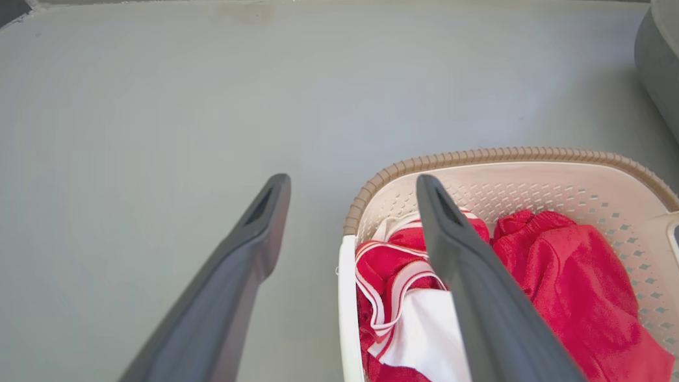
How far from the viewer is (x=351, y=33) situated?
46.8cm

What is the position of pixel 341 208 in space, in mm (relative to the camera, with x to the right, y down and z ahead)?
(2, 20, 374)

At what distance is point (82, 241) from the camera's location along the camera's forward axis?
335mm

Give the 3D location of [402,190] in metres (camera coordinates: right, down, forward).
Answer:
(0.054, -0.001, 0.276)

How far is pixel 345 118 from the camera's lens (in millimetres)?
416

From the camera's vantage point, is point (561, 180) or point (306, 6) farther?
point (306, 6)

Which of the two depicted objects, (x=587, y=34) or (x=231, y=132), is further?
(x=587, y=34)

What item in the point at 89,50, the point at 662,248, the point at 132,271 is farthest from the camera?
the point at 89,50

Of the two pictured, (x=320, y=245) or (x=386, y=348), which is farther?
(x=320, y=245)

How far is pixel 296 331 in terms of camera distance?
327 mm

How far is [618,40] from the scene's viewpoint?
51.9 centimetres

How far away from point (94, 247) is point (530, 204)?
1.506 feet

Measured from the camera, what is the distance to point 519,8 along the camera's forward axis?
0.52 meters

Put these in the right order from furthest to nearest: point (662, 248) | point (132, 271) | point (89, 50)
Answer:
point (89, 50) → point (132, 271) → point (662, 248)

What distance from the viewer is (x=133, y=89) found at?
40.3 cm

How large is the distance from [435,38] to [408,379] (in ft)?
1.51

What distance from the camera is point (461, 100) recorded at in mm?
444

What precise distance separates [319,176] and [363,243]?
124 millimetres

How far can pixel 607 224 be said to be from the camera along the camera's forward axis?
298 millimetres

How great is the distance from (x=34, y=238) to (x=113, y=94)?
19.2 centimetres

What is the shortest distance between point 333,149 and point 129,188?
240 millimetres

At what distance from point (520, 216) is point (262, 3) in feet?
1.54

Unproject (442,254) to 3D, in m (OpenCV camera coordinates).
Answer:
(0.027, 0.016, 0.084)
